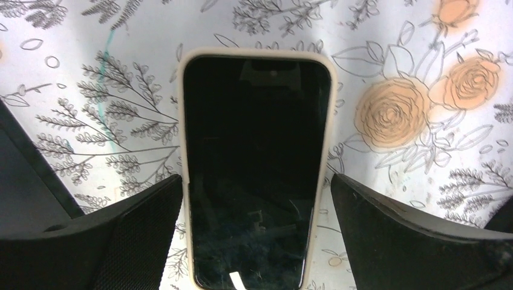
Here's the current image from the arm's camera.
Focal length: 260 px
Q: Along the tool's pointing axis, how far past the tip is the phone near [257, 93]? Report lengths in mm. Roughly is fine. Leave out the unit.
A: 24
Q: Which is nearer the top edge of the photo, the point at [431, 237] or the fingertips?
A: The fingertips
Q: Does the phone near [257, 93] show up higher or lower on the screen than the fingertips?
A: Higher
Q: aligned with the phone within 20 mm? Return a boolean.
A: False
